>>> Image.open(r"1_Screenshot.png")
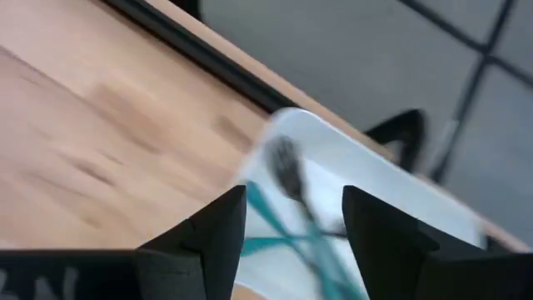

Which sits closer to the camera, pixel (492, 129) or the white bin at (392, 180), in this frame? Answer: The white bin at (392, 180)
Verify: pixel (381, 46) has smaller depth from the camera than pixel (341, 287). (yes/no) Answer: No
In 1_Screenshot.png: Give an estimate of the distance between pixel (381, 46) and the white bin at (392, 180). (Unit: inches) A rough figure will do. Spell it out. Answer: Fifty-three inches
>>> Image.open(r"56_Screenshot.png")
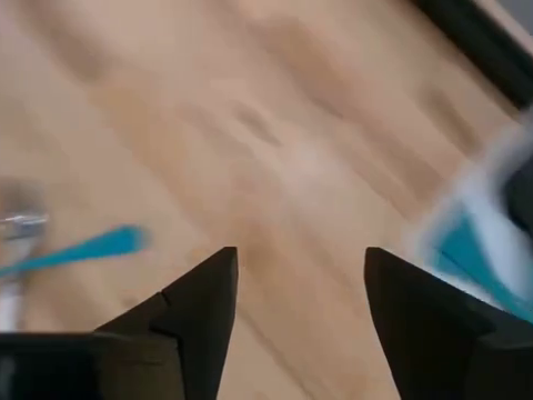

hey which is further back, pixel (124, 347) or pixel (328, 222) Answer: Pixel (328, 222)
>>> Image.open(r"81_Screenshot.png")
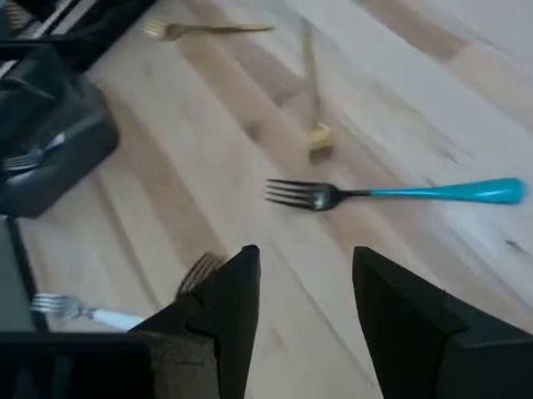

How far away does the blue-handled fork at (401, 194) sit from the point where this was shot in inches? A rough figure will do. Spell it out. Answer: Twelve inches
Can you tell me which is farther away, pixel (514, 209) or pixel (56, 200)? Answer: Pixel (56, 200)
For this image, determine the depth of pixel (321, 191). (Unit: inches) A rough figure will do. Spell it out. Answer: Thirteen inches
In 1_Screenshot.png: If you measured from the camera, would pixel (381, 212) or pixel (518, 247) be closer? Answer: Pixel (381, 212)
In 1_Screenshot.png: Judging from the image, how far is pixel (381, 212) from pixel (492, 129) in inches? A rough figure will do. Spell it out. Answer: Sixty-eight inches
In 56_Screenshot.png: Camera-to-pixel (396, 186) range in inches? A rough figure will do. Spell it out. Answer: Ten inches
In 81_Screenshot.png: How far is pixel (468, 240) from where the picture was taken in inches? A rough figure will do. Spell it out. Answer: Eleven inches
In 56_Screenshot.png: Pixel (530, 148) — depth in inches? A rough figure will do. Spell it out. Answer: Ten inches
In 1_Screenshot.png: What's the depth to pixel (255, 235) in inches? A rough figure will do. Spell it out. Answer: Ten inches
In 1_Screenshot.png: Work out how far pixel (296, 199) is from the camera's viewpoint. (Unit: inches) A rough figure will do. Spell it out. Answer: Eleven inches
